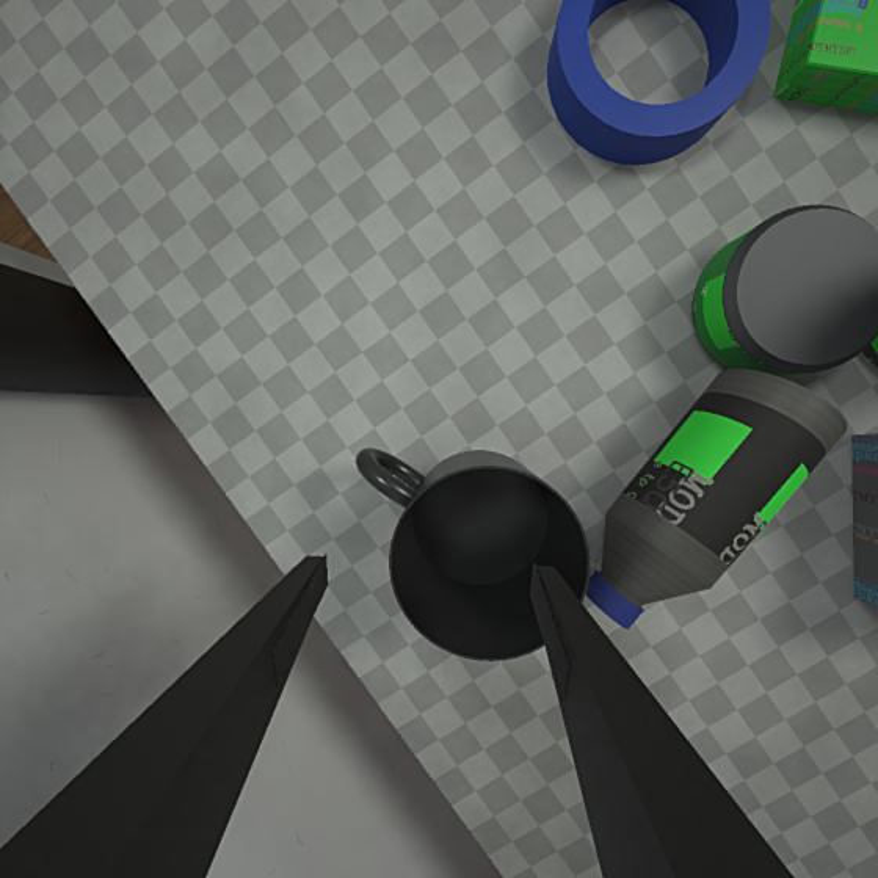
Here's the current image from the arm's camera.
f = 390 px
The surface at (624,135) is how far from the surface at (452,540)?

10 inches

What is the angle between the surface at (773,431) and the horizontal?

18 degrees

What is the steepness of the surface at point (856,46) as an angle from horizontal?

0 degrees

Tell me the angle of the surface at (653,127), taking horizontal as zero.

2 degrees

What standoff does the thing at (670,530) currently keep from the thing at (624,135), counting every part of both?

5 inches

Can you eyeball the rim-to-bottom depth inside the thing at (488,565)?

3 inches

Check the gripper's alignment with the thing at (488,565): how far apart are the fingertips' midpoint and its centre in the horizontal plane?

1 inch

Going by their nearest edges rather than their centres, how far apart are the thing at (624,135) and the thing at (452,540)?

7 inches

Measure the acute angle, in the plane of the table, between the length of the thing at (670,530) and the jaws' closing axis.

55 degrees

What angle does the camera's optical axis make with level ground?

85 degrees

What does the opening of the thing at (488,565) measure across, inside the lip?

3 inches

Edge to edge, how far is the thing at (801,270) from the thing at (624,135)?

2 inches

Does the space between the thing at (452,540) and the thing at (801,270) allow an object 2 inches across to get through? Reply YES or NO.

YES

